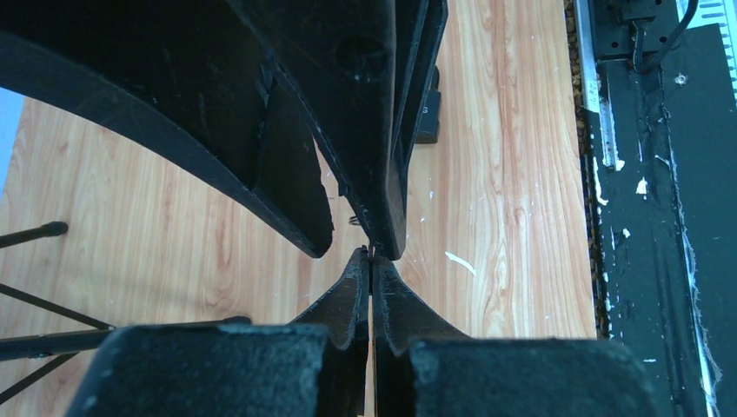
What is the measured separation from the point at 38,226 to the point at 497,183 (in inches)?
21.91

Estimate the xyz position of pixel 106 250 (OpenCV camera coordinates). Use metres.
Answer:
(-0.318, 0.046, 0.441)

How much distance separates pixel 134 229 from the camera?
438 millimetres

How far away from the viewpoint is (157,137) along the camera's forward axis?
0.073 metres

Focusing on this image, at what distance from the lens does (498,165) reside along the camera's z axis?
0.361 m

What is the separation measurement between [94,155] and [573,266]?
1.856ft

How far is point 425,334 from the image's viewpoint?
0.072 metres

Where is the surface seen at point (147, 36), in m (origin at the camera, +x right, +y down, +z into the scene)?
(-0.039, -0.030, 0.063)

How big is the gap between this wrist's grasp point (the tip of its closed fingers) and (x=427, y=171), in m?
0.239

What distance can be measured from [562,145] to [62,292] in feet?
1.900

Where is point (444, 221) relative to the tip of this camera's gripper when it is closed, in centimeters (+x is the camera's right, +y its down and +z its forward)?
(6.8, -0.8, 21.2)

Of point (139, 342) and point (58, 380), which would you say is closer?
point (139, 342)

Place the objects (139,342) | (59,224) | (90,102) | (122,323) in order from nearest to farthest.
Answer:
(139,342) < (90,102) < (122,323) < (59,224)

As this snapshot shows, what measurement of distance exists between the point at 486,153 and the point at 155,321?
0.393 metres

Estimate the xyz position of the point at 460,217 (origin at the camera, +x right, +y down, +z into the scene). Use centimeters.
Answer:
(8.1, 0.5, 35.9)

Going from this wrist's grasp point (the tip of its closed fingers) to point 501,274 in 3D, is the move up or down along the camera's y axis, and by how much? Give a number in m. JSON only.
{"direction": "down", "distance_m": 0.040}

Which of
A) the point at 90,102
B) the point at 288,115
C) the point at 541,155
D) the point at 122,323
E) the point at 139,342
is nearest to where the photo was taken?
the point at 139,342

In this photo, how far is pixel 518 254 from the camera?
341 millimetres

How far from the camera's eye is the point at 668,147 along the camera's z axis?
329mm

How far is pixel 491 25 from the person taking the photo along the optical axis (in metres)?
0.392

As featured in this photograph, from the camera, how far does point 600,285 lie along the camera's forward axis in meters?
0.324

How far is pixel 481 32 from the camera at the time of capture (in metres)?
0.393

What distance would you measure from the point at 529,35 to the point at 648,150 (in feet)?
0.527

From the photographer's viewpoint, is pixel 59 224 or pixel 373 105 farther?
pixel 59 224

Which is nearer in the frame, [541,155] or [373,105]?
[373,105]

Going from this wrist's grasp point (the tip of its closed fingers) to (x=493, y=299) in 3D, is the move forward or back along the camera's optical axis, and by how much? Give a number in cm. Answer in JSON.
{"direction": "forward", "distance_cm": 18.8}

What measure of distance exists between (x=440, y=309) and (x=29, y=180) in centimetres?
55.1
